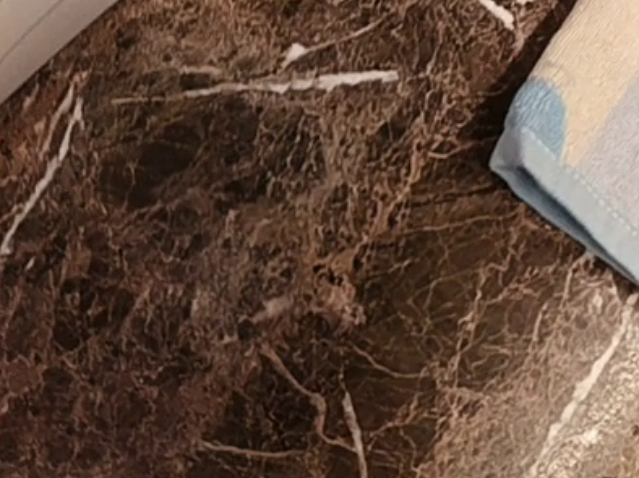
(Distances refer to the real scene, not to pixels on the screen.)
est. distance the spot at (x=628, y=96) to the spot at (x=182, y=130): 17.6 cm.
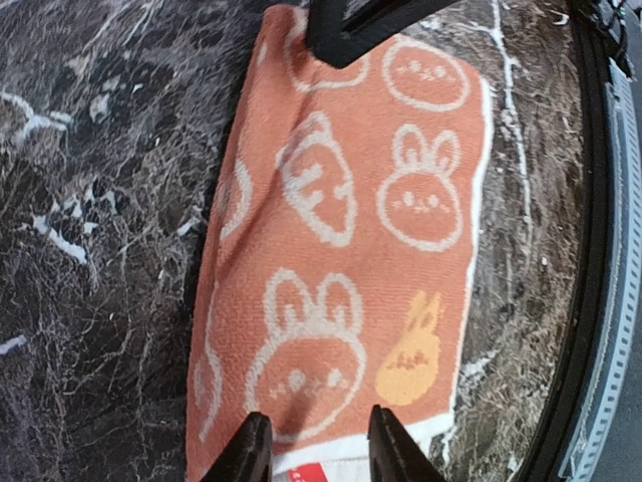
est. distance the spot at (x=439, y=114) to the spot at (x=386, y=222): 7.0 cm.
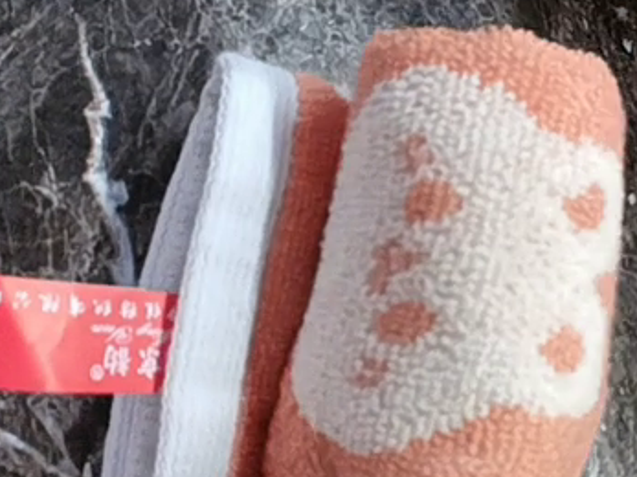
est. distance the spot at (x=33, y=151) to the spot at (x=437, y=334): 8.4 cm.
